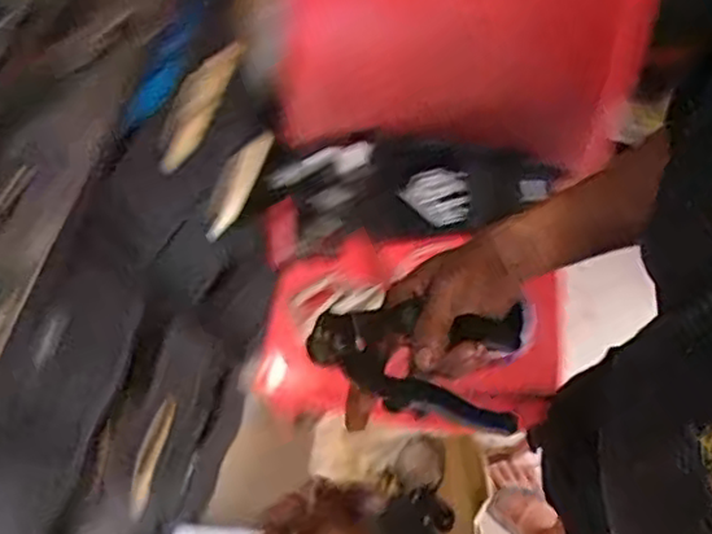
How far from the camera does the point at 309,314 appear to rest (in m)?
1.02

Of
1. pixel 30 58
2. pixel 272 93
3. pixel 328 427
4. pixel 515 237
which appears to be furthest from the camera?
pixel 328 427

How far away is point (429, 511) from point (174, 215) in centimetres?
75.1

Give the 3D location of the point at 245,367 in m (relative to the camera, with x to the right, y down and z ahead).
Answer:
(-0.197, 0.180, 1.354)

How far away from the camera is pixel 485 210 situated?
106.5cm

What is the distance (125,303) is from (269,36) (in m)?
0.47

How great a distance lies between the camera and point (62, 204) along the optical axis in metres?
0.69

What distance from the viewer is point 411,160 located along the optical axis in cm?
111.0

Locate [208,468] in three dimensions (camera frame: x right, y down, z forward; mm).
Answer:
(-260, 355, 1335)

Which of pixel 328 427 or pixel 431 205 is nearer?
pixel 431 205

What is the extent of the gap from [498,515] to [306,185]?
685 mm

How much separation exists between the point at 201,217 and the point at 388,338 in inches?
20.83

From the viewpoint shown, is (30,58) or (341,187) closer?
(30,58)

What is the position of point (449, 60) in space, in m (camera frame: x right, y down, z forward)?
(0.132, -0.293, 1.052)

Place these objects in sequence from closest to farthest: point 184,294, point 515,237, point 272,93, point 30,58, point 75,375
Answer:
point 515,237
point 30,58
point 75,375
point 184,294
point 272,93

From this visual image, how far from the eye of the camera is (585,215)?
21.32 inches

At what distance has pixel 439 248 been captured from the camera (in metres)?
1.08

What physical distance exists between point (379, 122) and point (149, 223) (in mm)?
385

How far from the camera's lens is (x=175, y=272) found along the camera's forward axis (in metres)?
0.98

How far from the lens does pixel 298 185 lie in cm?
110.0

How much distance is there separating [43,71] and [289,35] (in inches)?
19.71

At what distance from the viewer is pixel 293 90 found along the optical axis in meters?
1.15

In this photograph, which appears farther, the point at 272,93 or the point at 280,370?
the point at 272,93
